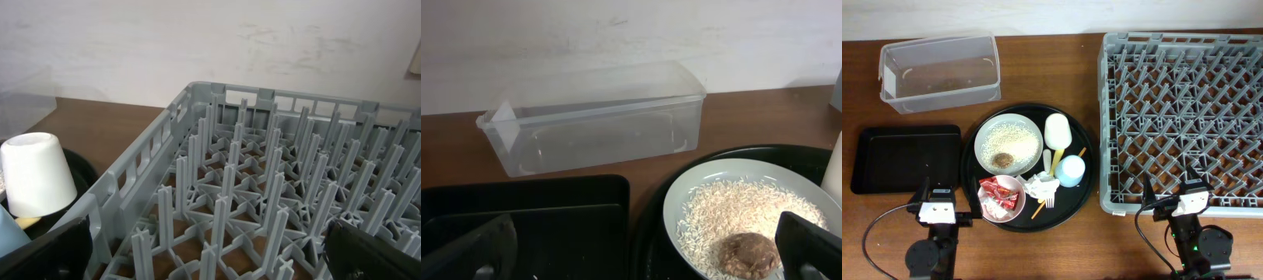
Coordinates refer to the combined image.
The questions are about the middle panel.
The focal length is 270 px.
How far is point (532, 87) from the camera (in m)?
0.53
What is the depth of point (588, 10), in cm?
52.8
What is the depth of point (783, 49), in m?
0.59
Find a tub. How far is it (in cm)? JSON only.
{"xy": [599, 125], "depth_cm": 36.2}
